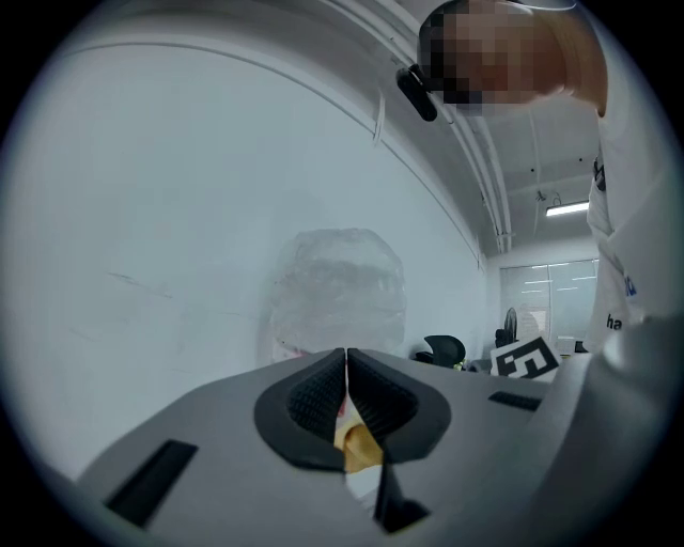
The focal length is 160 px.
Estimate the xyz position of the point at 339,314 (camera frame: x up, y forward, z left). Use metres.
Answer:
(-0.056, 0.206, 0.006)

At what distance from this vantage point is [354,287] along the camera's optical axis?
0.213 meters

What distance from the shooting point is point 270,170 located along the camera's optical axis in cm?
39.2

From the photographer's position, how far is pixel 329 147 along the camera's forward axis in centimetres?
52.8

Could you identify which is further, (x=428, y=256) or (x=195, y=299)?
(x=428, y=256)

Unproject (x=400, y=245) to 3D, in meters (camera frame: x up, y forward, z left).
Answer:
(0.126, 0.737, -0.268)

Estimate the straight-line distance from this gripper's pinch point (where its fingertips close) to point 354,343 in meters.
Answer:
0.105

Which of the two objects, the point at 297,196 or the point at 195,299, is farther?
the point at 297,196

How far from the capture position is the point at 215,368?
0.268m

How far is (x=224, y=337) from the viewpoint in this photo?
293 millimetres

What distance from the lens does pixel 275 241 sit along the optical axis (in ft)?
1.277

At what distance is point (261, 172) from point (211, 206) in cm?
16.6

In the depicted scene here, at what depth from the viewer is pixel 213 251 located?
0.299 meters

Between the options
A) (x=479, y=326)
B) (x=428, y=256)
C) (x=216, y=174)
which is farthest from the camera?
(x=479, y=326)

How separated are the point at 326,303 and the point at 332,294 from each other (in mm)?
15

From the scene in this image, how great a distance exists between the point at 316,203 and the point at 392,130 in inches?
37.87

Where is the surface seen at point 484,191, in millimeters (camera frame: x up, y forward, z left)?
(1004, 1517, -1766)

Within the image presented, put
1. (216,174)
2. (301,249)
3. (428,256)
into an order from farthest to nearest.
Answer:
(428,256)
(216,174)
(301,249)

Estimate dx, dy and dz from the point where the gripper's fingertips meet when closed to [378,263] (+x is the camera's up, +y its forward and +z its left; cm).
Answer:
(6.5, 12.2, -4.3)

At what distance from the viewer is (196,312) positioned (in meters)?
0.264

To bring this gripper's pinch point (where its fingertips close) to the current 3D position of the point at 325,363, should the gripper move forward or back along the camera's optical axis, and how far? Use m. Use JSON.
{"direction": "back", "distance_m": 0.024}

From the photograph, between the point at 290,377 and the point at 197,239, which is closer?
the point at 290,377

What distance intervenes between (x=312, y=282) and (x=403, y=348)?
68.7 cm

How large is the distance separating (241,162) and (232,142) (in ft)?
0.257

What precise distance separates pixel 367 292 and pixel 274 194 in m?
0.371

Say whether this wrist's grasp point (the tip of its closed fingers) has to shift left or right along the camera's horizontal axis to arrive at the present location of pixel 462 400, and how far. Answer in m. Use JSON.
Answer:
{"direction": "right", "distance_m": 0.040}

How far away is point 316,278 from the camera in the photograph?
205mm
